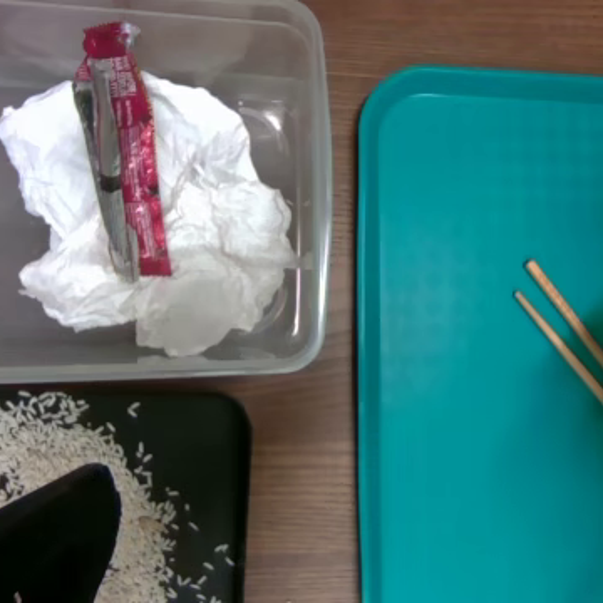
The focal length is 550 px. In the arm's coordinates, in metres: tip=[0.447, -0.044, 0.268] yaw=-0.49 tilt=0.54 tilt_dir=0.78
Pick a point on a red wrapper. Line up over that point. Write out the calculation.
Red wrapper: at (108, 39)
Going straight down, the gripper lands at: (307, 375)
Offset right in the image ~ -0.100 m
Offset up in the image ~ 0.163 m
Image right, in the arm's axes = (cos(yaw), sin(yaw)) = (cos(-0.49), sin(-0.49)) = (0.882, -0.471)
Image up, in the arm's axes = (-sin(yaw), cos(yaw)) = (0.471, 0.882)
Move = offset right * image right + offset up * image up = -0.100 * (0.882, -0.471) + 0.163 * (0.471, 0.882) = (-0.011, 0.191) m
New position = tip + move = (0.447, -0.044) + (-0.011, 0.191) = (0.436, 0.147) m
Distance to move = sqrt((-0.011)**2 + 0.191**2) = 0.191 m
Lined up already (within 0.02 m)? 0.191 >= 0.02, so no
